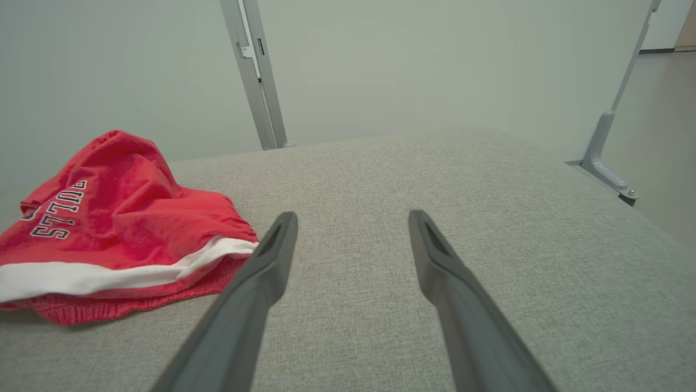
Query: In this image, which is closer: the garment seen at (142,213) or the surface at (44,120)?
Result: garment seen at (142,213)
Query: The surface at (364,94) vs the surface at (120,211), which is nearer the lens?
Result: surface at (120,211)
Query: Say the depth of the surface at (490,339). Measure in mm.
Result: 61
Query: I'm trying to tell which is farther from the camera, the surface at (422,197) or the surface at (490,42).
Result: surface at (490,42)
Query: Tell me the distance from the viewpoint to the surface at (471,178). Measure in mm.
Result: 328
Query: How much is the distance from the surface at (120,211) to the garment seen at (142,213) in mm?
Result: 31
